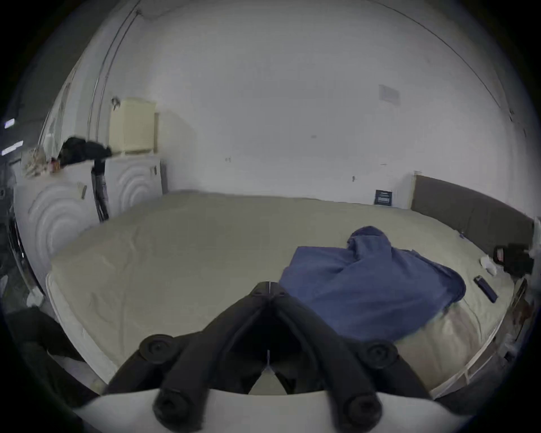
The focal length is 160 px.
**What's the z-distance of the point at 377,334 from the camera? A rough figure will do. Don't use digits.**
eighteen centimetres

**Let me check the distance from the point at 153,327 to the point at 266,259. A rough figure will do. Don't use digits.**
thirty centimetres

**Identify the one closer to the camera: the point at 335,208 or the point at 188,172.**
the point at 335,208

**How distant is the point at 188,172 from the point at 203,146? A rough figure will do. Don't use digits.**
twenty-six centimetres

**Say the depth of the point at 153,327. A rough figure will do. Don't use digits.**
eighteen centimetres

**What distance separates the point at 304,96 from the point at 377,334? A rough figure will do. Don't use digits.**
one hundred thirty-three centimetres

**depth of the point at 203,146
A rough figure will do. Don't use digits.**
one hundred fourteen centimetres

